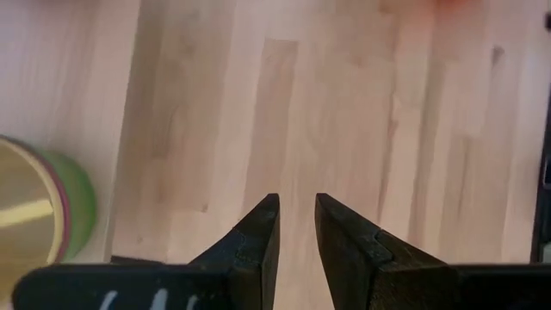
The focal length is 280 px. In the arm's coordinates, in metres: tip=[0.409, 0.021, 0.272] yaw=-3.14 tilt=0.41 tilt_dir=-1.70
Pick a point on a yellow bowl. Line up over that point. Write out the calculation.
Yellow bowl: pixel (31, 207)
Where the gripper would land: (275, 183)
Offset right in the picture ≈ -0.196 m
Offset up in the picture ≈ -0.013 m
Picture right, in the arm's axes = (cos(yaw), sin(yaw)) = (cos(-3.14), sin(-3.14)) = (-1.000, -0.002)
Picture up, in the arm's axes = (-sin(yaw), cos(yaw)) = (0.002, -1.000)
Move = offset right × picture right + offset up × picture up = -0.196 × (-1.000, -0.002) + (-0.013) × (0.002, -1.000) = (0.196, 0.013) m
New position = tip + move = (0.409, 0.021) + (0.196, 0.013) = (0.605, 0.034) m
Distance to move = √(0.196² + 0.013²) = 0.196 m
Lined up already (within 0.02 m)? 0.196 ≥ 0.02, so no
